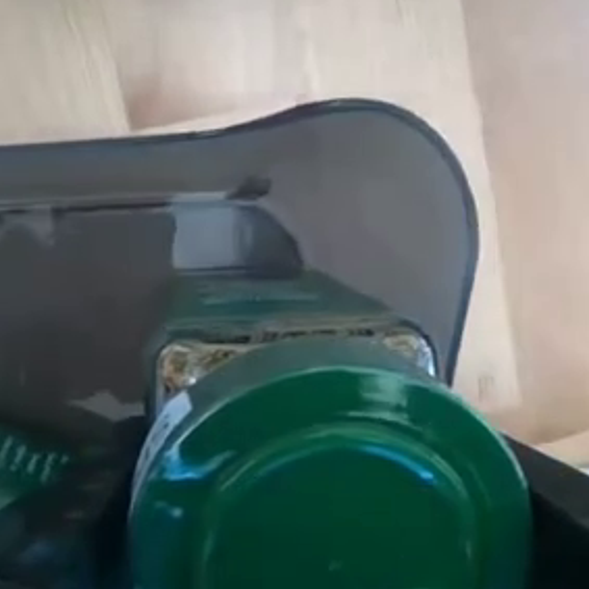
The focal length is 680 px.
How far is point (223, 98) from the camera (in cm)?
17.3
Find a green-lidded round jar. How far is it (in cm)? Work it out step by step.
Location: (327, 538)
Edge pixels: (130, 520), (529, 520)
Size in the image = 529 − 130 = 399 px
Actual size ≈ 4.4 cm
Distance from the camera = focal length × actual size ÷ size in the image = 680 × 4.4 ÷ 399 = 7.5 cm
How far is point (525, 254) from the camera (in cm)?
19.5
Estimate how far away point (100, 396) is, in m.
0.18
